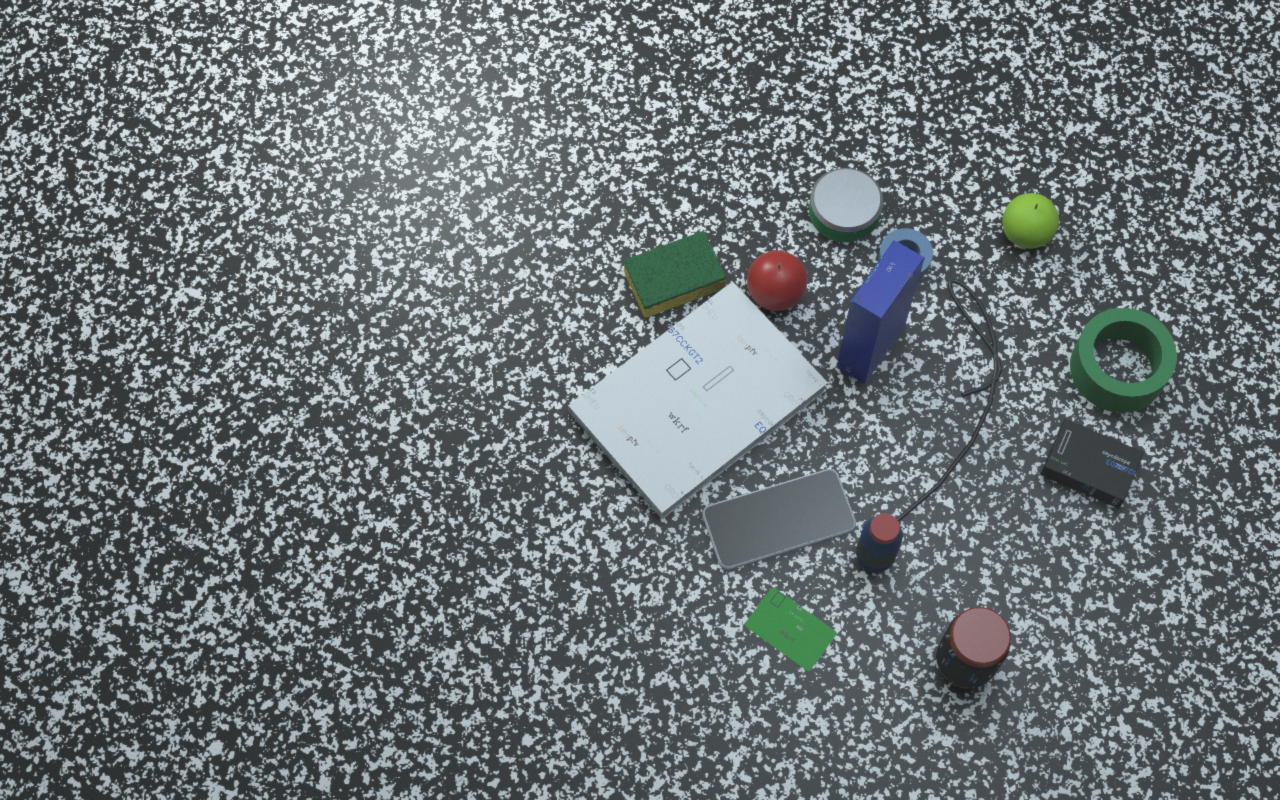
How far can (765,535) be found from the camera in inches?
75.91

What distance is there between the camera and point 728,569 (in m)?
1.919

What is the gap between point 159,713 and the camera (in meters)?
1.872

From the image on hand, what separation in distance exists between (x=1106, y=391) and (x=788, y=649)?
0.455m

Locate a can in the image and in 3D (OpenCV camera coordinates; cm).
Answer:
[845, 205], at (23.9, -22.7, 205.4)

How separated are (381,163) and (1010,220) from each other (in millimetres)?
749

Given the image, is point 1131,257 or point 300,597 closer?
point 300,597

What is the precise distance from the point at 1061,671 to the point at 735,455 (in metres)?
0.418

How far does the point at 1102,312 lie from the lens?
1.981 meters

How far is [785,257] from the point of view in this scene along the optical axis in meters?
2.000

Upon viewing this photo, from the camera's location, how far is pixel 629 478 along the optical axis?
1962 millimetres

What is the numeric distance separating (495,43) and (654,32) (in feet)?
0.650

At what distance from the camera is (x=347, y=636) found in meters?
1.901

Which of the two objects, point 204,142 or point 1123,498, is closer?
point 1123,498

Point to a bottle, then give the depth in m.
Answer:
(879, 543), 1.850 m

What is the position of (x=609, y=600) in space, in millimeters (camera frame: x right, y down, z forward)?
(-33, 217, 1911)

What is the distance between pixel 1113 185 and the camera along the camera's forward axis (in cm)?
209.7

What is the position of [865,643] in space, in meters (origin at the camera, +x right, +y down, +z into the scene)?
(0.242, 0.261, 1.888)

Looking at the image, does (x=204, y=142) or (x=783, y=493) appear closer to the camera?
(x=783, y=493)
